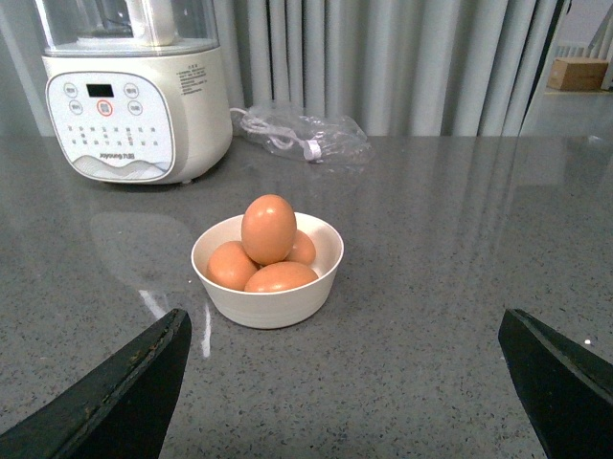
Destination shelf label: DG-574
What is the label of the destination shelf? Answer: DG-574
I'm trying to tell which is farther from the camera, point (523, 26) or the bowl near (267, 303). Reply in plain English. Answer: Between point (523, 26) and the bowl near (267, 303), the greater distance from the camera belongs to point (523, 26).
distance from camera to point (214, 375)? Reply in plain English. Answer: From the viewpoint of this photo, point (214, 375) is 25.2 centimeters away.
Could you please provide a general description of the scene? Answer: The photo shows a dark speckled surface on which a container of brown, egg-shaped items has been placed. A white appliance with buttons and a clear plastic bag are behind it, in front of a light curtain. Dark gripper fingers are visible at the lower corners.
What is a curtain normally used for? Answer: A curtain is normally used to cover a window and block light or provide privacy.
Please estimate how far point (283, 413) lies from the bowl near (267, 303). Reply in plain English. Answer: Measured point to point, point (283, 413) and the bowl near (267, 303) are 6.9 centimeters apart.
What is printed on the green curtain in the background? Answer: The curtain is whitish-grey, not green, and appears plain.
